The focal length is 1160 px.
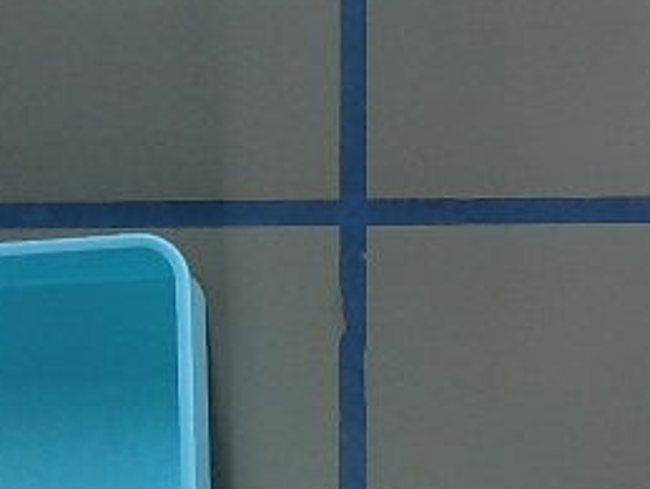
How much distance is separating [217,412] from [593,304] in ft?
0.495

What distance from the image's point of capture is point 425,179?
456mm

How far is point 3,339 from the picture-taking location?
455mm

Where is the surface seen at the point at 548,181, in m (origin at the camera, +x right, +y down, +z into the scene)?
(0.088, -0.025, 0.455)

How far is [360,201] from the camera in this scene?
45.7cm

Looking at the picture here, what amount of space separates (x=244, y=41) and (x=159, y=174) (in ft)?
0.205

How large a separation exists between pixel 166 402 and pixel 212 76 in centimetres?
12.7

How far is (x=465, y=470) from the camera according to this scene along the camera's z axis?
45.2 centimetres

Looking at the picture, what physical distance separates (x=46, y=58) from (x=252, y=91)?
0.270 ft

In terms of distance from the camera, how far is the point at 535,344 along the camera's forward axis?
1.485 ft

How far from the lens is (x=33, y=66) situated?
461 mm

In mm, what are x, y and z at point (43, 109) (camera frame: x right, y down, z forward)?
(-111, -54, 461)

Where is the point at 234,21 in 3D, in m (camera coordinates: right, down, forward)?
(-0.036, -0.089, 0.460)

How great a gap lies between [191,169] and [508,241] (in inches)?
5.01

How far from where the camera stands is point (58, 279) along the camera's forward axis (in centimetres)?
44.3

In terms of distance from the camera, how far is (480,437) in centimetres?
45.2

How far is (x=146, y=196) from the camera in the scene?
0.458 meters

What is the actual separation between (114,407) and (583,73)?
224 millimetres
